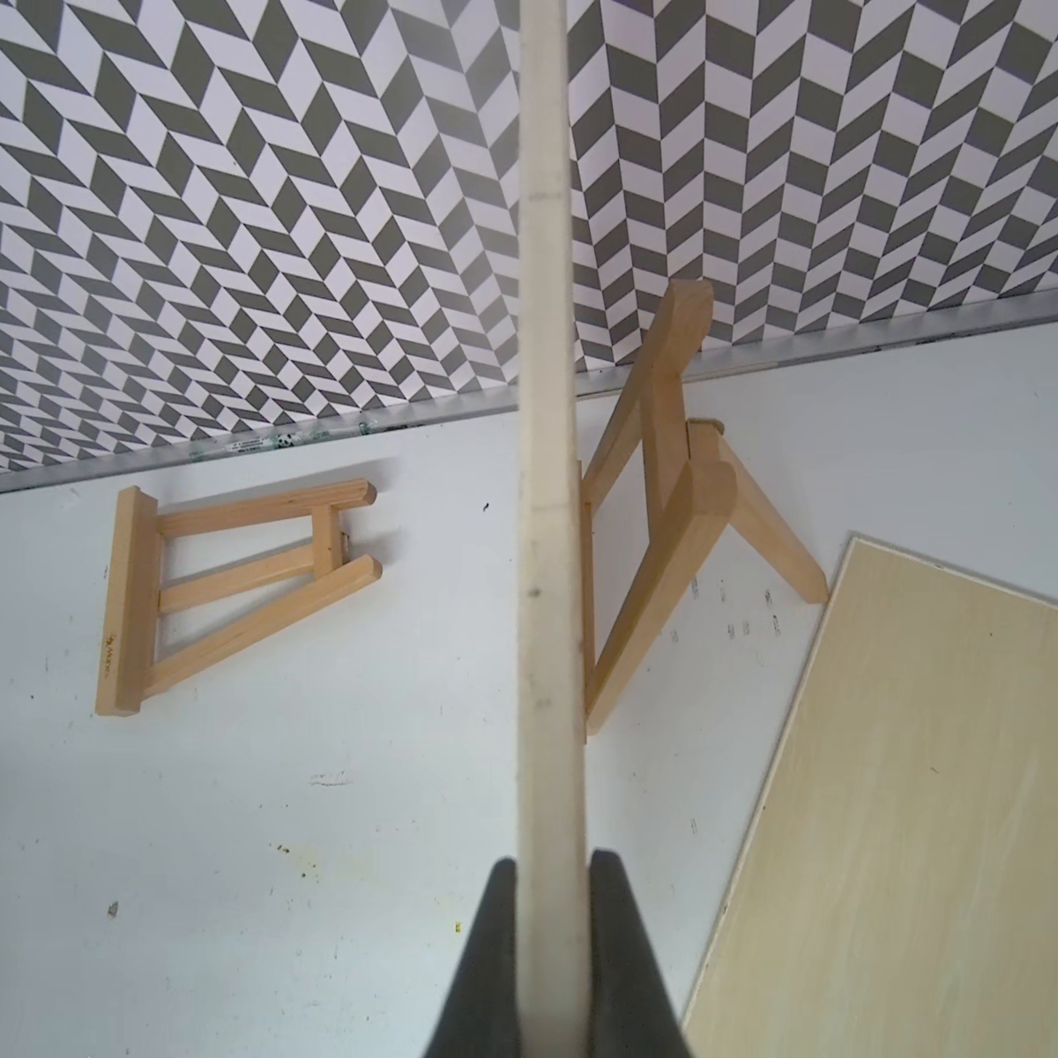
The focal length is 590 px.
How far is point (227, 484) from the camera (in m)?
0.576
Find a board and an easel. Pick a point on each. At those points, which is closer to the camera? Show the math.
Board: at (1032, 861), depth ≈ 34.0 cm
Easel: at (133, 677), depth ≈ 49.6 cm
Depths: 34.0 < 49.6
Closer: board
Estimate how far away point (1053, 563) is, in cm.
39.1
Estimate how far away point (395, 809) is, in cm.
43.7
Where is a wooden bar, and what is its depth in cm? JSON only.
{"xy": [215, 585], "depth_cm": 52.9}
